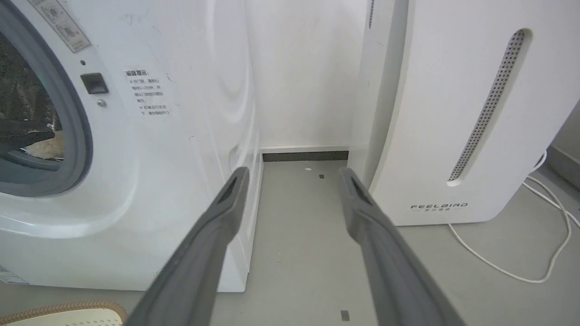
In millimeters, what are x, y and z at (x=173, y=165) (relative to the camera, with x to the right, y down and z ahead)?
(-144, 6, 276)

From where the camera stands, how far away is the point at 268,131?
0.862 meters

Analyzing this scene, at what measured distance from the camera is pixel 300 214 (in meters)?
0.700

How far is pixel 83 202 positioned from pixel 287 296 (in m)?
0.440

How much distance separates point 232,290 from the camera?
490 millimetres

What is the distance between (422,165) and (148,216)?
0.524 m

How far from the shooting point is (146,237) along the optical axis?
0.366m

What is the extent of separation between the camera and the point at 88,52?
0.711 feet

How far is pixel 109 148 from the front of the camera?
0.934 feet

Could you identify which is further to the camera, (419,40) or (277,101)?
(277,101)

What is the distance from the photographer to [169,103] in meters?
0.228

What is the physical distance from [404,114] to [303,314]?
0.462 metres

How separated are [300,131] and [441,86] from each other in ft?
1.748

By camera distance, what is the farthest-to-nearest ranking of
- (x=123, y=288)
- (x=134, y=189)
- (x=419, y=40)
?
(x=123, y=288) > (x=419, y=40) > (x=134, y=189)

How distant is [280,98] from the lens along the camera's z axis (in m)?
0.784

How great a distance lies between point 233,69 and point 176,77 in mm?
264

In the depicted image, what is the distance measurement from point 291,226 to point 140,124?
515 millimetres

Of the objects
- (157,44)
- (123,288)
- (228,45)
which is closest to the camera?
(157,44)

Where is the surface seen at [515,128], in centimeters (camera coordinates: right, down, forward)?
(44.1, -6.4, 41.8)

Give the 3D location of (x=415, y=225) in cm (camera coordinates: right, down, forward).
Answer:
(36.0, 18.3, 63.4)

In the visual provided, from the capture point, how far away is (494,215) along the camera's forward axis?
602mm

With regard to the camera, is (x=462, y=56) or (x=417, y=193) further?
(x=417, y=193)

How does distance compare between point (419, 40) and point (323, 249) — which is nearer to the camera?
point (419, 40)
